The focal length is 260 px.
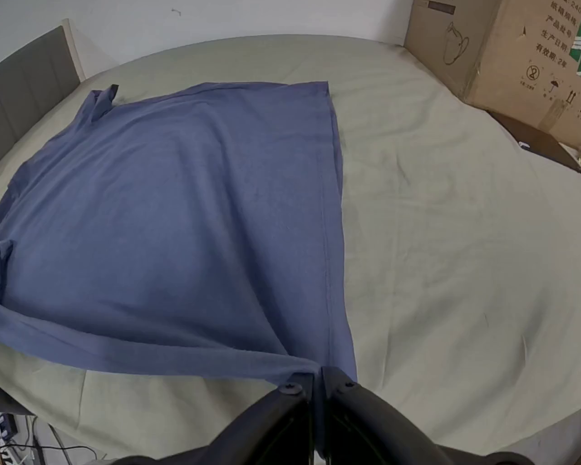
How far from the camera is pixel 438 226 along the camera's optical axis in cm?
23.1

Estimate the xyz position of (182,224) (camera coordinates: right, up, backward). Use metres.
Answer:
(-0.100, 0.009, -0.228)

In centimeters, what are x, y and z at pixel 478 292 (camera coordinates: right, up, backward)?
(16.7, -5.0, -18.5)

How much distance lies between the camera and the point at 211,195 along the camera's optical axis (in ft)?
0.80

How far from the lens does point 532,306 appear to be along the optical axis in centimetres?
16.9

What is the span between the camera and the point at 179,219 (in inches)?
9.13

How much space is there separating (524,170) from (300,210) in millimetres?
391

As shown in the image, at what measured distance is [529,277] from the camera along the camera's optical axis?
0.19 metres

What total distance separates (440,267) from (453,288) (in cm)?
2.2

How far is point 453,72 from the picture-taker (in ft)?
1.58

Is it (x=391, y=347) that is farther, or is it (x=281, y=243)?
(x=281, y=243)

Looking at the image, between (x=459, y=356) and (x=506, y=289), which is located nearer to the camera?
(x=459, y=356)

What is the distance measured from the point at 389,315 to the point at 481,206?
0.628 ft

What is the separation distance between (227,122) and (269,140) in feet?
0.25

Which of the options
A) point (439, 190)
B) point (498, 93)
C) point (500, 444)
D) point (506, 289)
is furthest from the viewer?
point (498, 93)

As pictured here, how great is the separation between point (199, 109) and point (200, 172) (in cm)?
16.4

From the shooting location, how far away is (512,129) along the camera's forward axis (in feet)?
1.29

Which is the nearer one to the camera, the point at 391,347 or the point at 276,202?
the point at 391,347

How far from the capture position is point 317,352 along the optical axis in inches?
6.08

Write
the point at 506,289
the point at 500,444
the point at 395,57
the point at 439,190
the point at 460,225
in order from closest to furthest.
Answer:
the point at 500,444
the point at 506,289
the point at 460,225
the point at 439,190
the point at 395,57

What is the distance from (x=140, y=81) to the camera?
0.58 meters

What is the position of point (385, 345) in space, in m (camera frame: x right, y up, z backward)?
(0.068, -0.081, -0.165)

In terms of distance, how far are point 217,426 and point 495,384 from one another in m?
0.21
